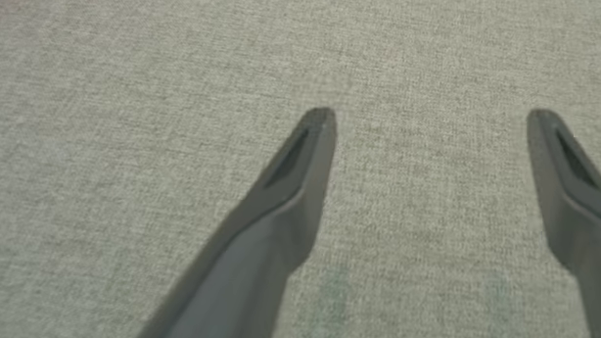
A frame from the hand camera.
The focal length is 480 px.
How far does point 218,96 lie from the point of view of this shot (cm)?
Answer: 18.4 centimetres
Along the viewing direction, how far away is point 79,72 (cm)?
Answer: 19.5 centimetres
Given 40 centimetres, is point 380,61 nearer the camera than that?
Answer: yep
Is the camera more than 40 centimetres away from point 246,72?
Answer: nope
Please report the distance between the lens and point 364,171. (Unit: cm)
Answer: 16.3 centimetres
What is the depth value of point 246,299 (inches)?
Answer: 2.9 inches
